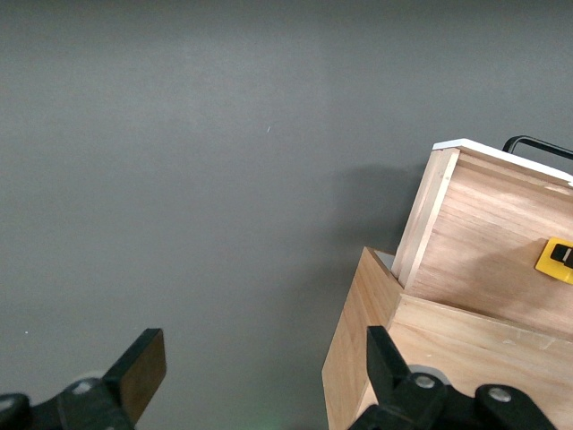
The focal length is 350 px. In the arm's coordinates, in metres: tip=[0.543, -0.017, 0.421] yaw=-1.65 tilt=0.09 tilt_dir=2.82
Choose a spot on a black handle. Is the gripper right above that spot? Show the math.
Black handle: at (530, 141)
Going straight down, the gripper lands at: (288, 210)
Gap right in the image ≈ 0.306 m
Gap up in the image ≈ 0.104 m
Image right, in the arm's axes = (cos(yaw), sin(yaw)) = (cos(-1.65), sin(-1.65)) = (-0.079, -0.997)
Image up, in the arm's axes = (-sin(yaw), cos(yaw)) = (0.997, -0.079)
Move = gap right × image right + gap up × image up = 0.306 × (-0.079, -0.997) + 0.104 × (0.997, -0.079) = (0.080, -0.313) m
New position = tip + move = (0.543, -0.017) + (0.080, -0.313) = (0.623, -0.330) m
Distance to move = √(0.080² + (-0.313)²) = 0.323 m
Lined up (within 0.02 m)? 0.323 ≥ 0.02, so no
